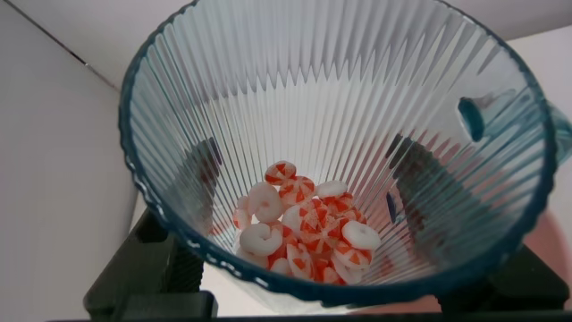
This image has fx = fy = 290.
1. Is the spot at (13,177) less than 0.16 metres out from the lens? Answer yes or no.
no
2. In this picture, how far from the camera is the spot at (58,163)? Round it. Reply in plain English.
The depth is 0.34 metres.
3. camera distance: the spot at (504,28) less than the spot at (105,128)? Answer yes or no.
yes
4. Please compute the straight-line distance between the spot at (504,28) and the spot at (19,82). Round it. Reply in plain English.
My estimate is 0.58 metres.
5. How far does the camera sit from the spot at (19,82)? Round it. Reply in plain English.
Looks like 0.32 metres.
